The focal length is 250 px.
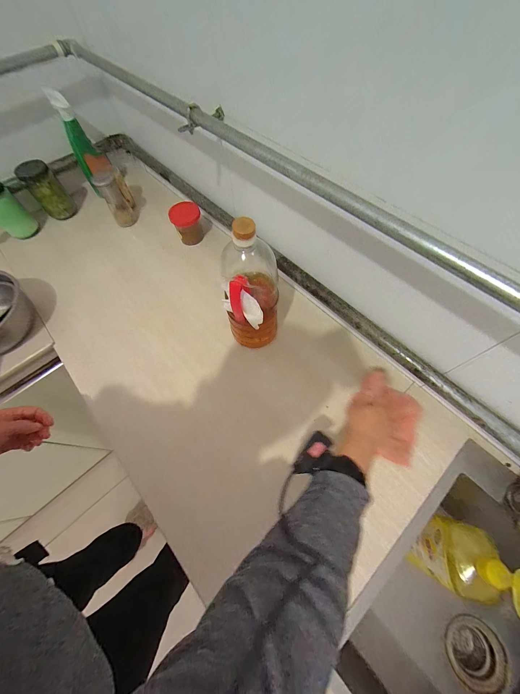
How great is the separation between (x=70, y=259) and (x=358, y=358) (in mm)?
940

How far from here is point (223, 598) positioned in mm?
220

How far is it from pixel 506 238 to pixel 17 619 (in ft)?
3.534

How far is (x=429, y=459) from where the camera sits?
0.465 meters

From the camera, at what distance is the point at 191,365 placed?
22.70 inches

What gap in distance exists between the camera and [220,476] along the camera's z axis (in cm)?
47.5

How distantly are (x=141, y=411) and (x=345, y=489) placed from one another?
0.421 metres

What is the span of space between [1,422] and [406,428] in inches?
26.93

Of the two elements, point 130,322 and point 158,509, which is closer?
point 158,509

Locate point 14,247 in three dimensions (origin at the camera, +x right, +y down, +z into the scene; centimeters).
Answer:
(-78.0, -31.5, 79.6)

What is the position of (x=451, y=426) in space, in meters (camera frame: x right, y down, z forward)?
(0.373, 0.156, 0.489)

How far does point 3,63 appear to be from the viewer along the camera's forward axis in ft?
1.916

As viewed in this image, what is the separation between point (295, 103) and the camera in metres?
0.661

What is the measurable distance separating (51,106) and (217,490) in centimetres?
107.7

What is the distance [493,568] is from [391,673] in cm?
35.0

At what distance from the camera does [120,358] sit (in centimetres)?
59.9

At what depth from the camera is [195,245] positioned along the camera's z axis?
760mm

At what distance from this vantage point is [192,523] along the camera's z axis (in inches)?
17.41

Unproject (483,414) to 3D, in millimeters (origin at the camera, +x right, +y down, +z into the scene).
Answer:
(369, 111, 414)

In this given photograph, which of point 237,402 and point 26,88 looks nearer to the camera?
point 237,402

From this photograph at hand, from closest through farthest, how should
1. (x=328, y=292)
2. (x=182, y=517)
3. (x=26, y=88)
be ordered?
(x=182, y=517) < (x=328, y=292) < (x=26, y=88)

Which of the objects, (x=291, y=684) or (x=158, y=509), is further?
(x=158, y=509)

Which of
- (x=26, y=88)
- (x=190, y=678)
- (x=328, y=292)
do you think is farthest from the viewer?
(x=26, y=88)
